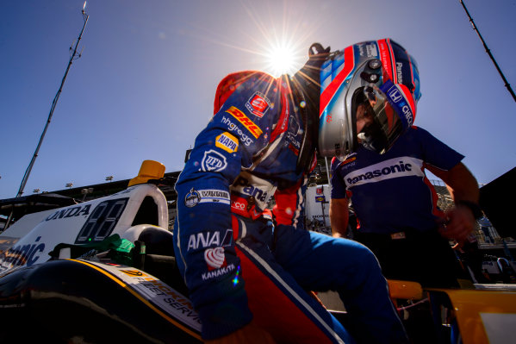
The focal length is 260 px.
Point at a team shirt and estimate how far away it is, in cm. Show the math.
Position in the image: (394, 184)
Endpoints: (332, 197), (461, 154)
Apparent span = √((461 - 332)² + (197 - 154)²) = 136 px
Real span ≈ 51.5 cm
Distance = focal length × real span / apparent span = 260 × 51.5 / 136 = 98.5 cm
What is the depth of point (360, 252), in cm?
63.5
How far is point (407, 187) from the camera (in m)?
0.951
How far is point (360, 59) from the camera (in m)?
0.795
